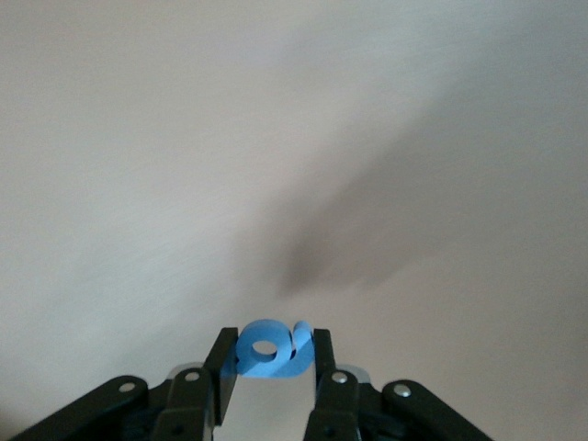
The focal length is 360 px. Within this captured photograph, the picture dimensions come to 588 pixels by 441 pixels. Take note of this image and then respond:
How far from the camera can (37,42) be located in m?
0.180

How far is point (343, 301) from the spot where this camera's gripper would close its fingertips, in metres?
0.057

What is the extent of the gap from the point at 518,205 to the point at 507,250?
25mm

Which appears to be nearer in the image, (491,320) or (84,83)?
(84,83)

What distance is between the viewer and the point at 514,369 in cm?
21.0

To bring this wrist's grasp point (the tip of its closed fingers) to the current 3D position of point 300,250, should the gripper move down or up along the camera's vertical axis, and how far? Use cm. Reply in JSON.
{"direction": "up", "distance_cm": 4.8}

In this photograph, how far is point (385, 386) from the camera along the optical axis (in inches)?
4.47

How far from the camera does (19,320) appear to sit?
21.3 centimetres

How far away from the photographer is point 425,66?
177 millimetres

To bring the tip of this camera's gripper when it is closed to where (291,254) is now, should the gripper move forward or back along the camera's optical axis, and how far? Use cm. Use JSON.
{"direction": "forward", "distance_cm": 3.5}

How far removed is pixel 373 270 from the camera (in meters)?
0.200

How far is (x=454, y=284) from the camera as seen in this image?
200 mm

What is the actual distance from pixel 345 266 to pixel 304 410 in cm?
9.6

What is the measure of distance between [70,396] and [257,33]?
24.2 centimetres

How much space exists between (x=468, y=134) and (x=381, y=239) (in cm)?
7.0

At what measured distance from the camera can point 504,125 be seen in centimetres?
18.2

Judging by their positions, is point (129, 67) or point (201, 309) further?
point (201, 309)

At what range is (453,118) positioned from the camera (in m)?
0.182

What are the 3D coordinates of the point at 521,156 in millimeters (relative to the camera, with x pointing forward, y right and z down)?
(185, 118, -35)

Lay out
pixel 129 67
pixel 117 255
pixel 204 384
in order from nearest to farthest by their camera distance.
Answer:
pixel 204 384 → pixel 129 67 → pixel 117 255

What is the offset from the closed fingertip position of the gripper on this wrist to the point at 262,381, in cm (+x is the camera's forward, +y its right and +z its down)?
(5.2, -1.1, 3.4)

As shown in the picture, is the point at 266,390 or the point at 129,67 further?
the point at 266,390

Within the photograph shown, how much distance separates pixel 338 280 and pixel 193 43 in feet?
0.479

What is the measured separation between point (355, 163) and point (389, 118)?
29 millimetres

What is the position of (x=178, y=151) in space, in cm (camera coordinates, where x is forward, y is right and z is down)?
(18.9, -6.3, -3.9)

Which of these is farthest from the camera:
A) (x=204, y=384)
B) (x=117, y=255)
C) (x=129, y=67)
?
(x=117, y=255)

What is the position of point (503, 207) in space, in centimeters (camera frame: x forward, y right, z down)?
(19.1, 11.1, -0.9)
